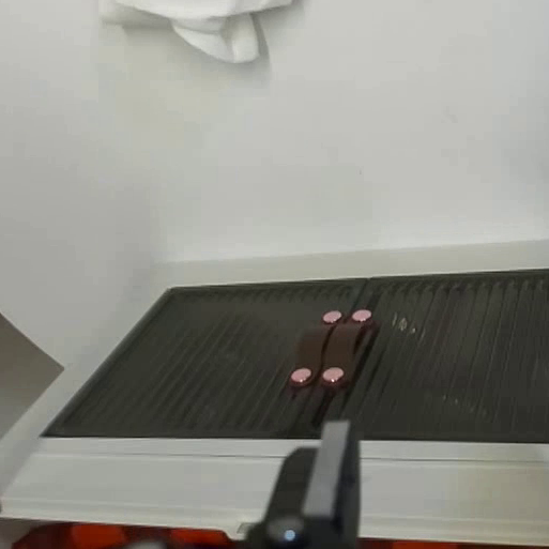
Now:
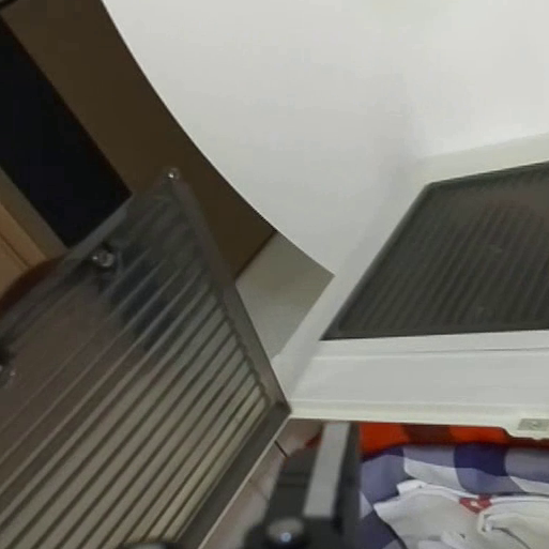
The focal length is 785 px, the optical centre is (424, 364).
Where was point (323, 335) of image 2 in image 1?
[45, 431]
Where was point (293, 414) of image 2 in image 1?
[3, 514]
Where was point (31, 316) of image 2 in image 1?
out of view
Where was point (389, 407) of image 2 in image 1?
[108, 508]
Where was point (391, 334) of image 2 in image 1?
[119, 434]
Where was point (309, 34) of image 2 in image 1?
[58, 132]
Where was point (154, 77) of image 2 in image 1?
out of view
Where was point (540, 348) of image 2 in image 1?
[265, 455]
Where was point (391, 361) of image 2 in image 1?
[116, 461]
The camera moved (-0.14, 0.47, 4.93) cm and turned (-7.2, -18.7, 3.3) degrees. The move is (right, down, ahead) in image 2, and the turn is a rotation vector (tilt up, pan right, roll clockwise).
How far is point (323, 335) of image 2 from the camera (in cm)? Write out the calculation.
In image 1: (45, 431)
Lens distortion: small
Without the rotation = (45, 431) rotated by (7.2, 18.7, -3.3) degrees = (329, 342)
Disparity in y = 342 - 335 = 7 px, too small to triangulate
Estimated depth: about 58.5 cm
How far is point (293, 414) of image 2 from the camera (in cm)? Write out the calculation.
In image 1: (3, 514)
Lens distortion: small
Without the rotation = (3, 514) rotated by (7.2, 18.7, -3.3) degrees = (302, 417)
Disparity in x = 302 - 293 = 9 px, too small to triangulate
Estimated depth: about 54.7 cm
